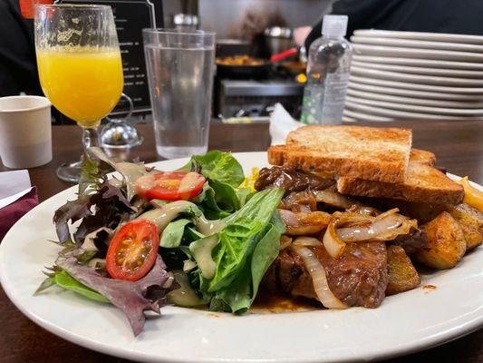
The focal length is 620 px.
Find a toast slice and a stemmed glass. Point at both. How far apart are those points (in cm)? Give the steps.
Toast slice: pixel (346, 151), depth ≈ 53.4 cm
Stemmed glass: pixel (78, 66), depth ≈ 55.2 cm
Gap across the image ≈ 24.6 cm
Depth gap = 55.2 - 53.4 = 1.8 cm
Distance = sqrt(gap across the image^2 + depth gap^2) = sqrt(24.6^2 + 1.8^2) = 24.7 cm
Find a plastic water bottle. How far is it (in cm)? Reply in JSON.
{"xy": [327, 73], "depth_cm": 76.9}
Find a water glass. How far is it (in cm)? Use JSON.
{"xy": [179, 89], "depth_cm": 62.4}
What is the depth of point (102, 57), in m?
0.560
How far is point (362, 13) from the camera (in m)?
0.965
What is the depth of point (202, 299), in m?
0.416
